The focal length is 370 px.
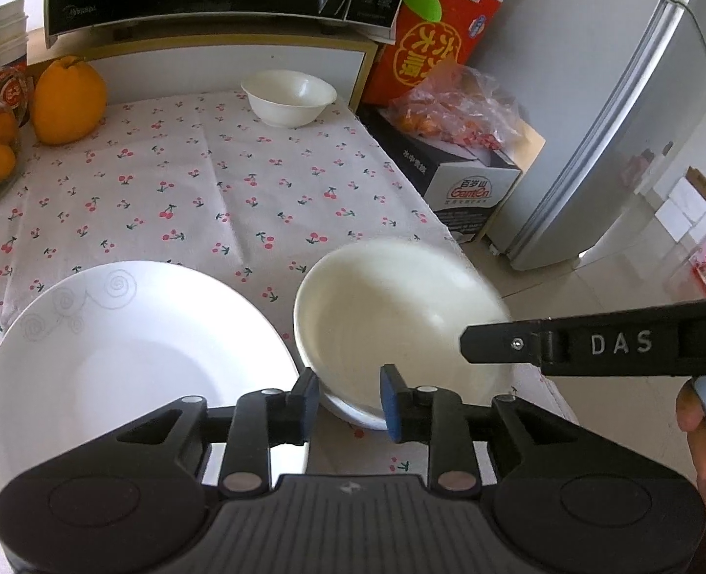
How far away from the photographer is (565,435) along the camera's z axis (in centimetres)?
7.1

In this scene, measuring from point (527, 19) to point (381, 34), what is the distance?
40.9 cm

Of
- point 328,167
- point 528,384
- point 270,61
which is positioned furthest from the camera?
point 270,61

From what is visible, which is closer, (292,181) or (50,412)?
(50,412)

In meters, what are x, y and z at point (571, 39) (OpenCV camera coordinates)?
(0.455, -0.515, 0.522)

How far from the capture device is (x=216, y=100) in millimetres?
409

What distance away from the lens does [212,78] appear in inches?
16.52

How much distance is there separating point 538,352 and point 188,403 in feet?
0.38

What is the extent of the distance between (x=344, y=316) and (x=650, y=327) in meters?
0.15

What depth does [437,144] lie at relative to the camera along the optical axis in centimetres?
66.1

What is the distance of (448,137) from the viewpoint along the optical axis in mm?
659

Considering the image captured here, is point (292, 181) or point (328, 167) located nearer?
point (292, 181)

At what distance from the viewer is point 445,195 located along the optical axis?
68.9cm

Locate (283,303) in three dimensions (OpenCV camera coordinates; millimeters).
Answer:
(-49, 12, 254)

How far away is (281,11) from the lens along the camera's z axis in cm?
34.9

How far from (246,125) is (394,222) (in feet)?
0.71

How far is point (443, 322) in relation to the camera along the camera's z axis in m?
0.22
